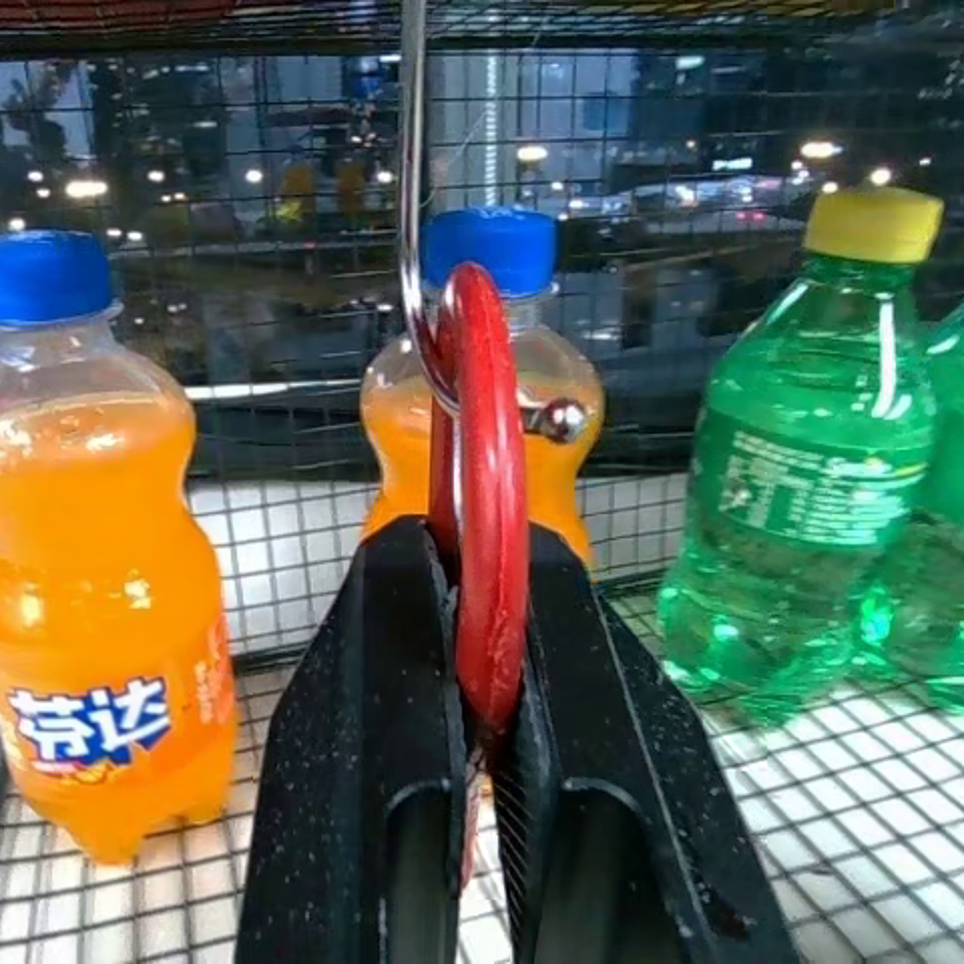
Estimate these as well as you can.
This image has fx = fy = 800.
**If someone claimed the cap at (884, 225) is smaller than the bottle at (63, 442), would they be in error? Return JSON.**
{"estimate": "no"}

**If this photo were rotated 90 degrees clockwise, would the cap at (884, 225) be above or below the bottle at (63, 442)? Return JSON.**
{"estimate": "below"}

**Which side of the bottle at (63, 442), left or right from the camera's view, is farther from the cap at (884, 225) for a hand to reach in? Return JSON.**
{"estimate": "left"}

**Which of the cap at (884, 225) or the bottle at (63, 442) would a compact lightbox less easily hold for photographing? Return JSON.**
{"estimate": "the bottle"}

